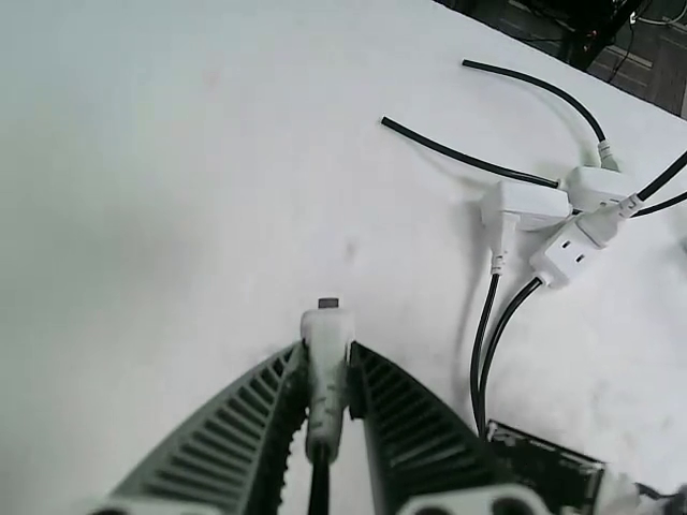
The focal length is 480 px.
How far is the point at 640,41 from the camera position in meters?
1.45

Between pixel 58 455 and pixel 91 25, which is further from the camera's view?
pixel 91 25

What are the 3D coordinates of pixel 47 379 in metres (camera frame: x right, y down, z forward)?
(-0.159, 0.063, 0.260)

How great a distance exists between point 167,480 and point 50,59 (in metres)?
0.35

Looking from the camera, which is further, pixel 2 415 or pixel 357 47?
pixel 357 47

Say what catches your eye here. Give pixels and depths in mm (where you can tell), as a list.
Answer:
- matte white table (161, 161): 312 mm
- white two-prong plug (324, 392): 117 mm
- black lead (320, 484)

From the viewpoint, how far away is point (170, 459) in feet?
0.28

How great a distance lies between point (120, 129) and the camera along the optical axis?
1.043 ft

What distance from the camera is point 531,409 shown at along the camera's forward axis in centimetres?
27.4

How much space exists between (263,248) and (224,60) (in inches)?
5.77

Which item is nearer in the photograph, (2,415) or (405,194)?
(2,415)

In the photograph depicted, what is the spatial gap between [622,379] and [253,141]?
270 mm

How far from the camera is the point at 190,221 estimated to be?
0.30 metres

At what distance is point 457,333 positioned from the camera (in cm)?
28.6

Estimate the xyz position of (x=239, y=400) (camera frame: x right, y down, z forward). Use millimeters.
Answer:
(-22, 29, 100)

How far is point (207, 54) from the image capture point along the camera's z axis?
344 mm

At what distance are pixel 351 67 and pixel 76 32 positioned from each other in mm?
195

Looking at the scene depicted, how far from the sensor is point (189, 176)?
309mm
